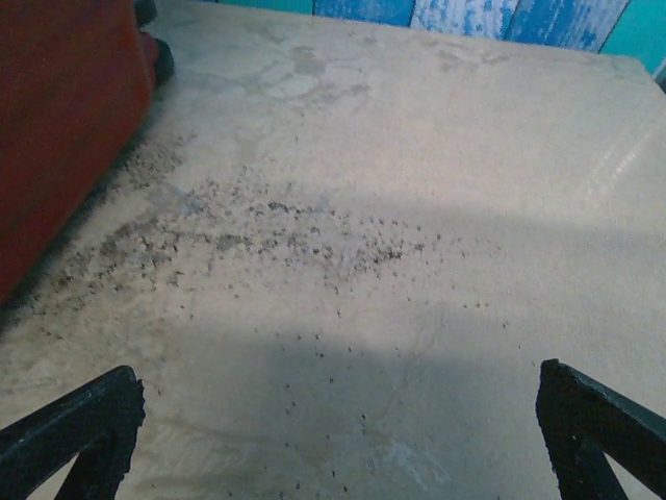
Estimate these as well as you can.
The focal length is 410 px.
<question>ok so pixel 372,224 and the luggage at 62,115, which one is further away from the camera in this shot
Use a full sentence.</question>
<answer>Of pixel 372,224 and the luggage at 62,115, the more distant from the viewpoint is pixel 372,224.</answer>
<question>ok so pixel 434,143 and pixel 629,410, which one is further away from the camera in this shot
Use a full sentence.</question>
<answer>Of pixel 434,143 and pixel 629,410, the more distant from the viewpoint is pixel 434,143.</answer>
<question>ok so pixel 210,392 and pixel 332,235, which one is further away from the camera in this shot
Use a full sentence.</question>
<answer>Of pixel 210,392 and pixel 332,235, the more distant from the viewpoint is pixel 332,235.</answer>
<question>ok so pixel 465,446 and pixel 255,108, which one is further away from the camera in this shot
Use a full sentence.</question>
<answer>Of pixel 465,446 and pixel 255,108, the more distant from the viewpoint is pixel 255,108.</answer>
